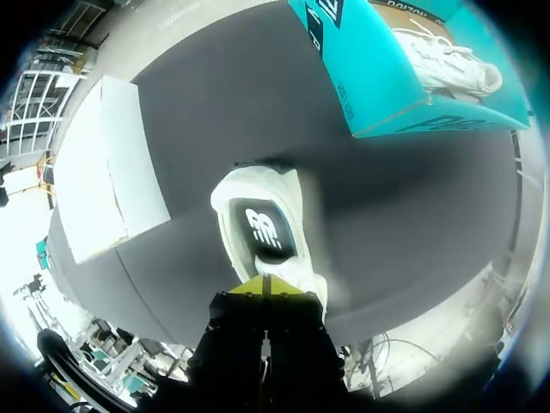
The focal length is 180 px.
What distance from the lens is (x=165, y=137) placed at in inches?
9.80

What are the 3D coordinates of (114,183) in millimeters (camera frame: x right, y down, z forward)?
(-209, -34, 178)

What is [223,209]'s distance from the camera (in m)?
0.166

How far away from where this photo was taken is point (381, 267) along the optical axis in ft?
0.788

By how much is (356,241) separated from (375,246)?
36 mm

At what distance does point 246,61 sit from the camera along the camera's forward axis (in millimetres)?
202

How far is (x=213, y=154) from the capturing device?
9.56 inches

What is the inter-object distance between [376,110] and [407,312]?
0.390 meters

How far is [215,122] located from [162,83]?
154 millimetres

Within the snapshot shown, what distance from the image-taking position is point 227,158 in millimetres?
241

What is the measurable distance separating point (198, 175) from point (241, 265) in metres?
0.149

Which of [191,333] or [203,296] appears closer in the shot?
[203,296]

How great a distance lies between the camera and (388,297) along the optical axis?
25.0 centimetres

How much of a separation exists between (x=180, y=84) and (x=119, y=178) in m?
0.179

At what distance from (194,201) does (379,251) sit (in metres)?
0.295

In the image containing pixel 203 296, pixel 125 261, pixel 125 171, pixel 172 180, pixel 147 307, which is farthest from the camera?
pixel 147 307

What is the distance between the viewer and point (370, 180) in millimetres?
215

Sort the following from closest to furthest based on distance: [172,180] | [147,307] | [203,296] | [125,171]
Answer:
[125,171]
[172,180]
[203,296]
[147,307]

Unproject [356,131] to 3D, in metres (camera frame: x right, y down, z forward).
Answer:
(0.103, -0.092, 0.184)

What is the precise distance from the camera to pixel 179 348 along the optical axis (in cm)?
134.1

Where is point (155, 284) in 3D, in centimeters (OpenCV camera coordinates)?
(-26.5, 17.6, 33.5)

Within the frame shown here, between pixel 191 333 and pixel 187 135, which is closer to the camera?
pixel 187 135
